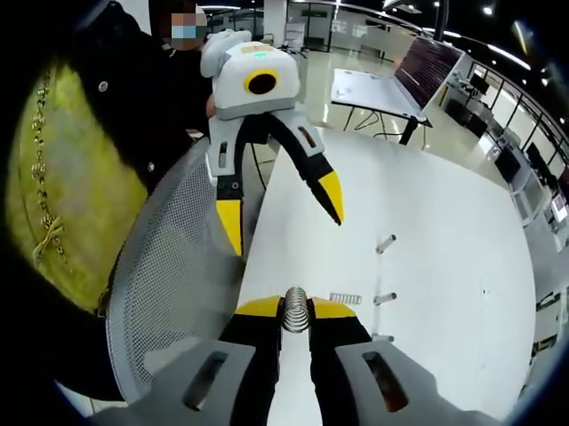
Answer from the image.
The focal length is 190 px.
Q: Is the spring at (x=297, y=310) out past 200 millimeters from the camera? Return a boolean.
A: false
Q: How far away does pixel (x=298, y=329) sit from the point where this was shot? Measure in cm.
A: 9.0 centimeters
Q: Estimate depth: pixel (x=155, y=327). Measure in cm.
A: 16.4 centimeters
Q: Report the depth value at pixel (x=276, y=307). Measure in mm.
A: 94 millimeters
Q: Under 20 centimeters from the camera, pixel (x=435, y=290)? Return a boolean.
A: false
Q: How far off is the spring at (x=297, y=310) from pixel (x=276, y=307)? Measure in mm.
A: 15 millimeters
